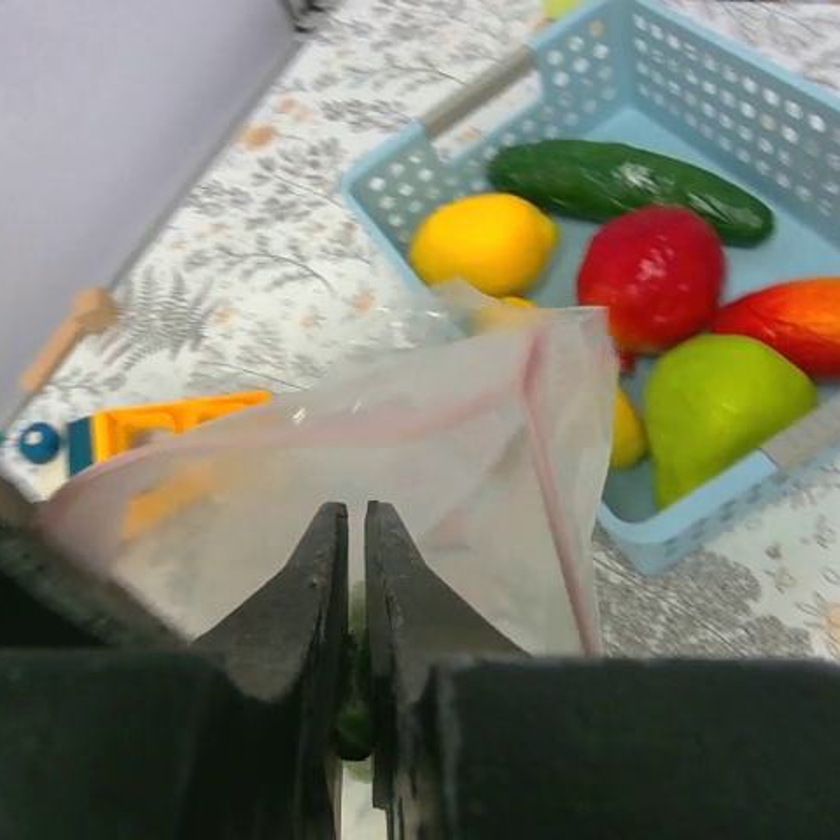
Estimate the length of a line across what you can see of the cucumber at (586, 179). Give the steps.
Physical size ≈ 16.8 cm
Endpoints: (486, 163), (771, 210)
Apparent size = √((771 − 486)² + (210 − 163)²) = 289 px
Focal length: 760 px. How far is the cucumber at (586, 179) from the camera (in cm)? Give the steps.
Depth = focal length × physical size / apparent size = 760 × 16.8 / 289 = 44.2 cm
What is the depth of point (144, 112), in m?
0.698
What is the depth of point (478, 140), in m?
0.480
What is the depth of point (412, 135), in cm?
45.7
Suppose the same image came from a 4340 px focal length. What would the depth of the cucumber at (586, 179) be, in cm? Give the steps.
Depth = focal length × physical size / apparent size = 4340 × 16.8 / 289 = 252.3 cm
